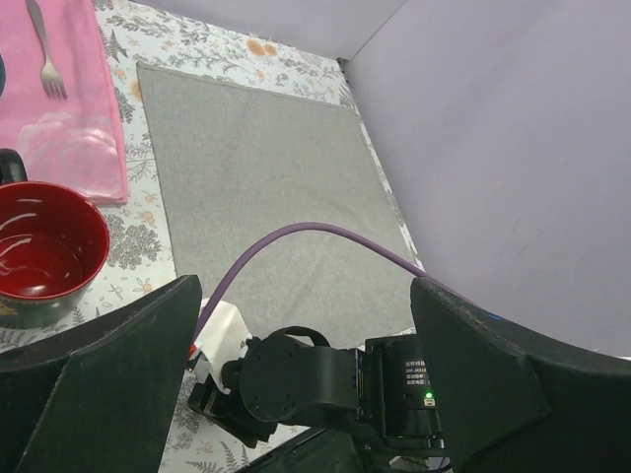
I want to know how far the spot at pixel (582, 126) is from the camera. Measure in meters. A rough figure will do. 0.63
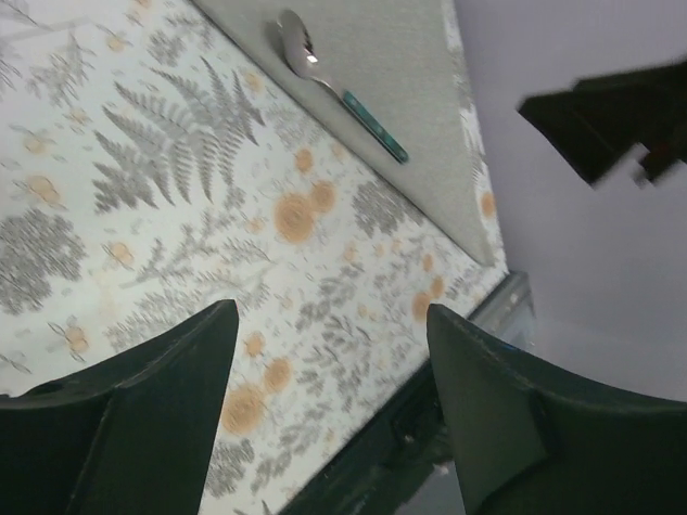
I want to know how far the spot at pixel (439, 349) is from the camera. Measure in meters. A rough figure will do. 0.13
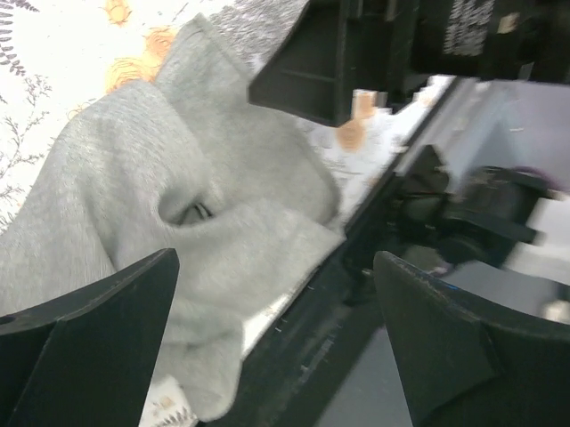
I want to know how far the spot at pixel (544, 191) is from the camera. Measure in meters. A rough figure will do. 0.29
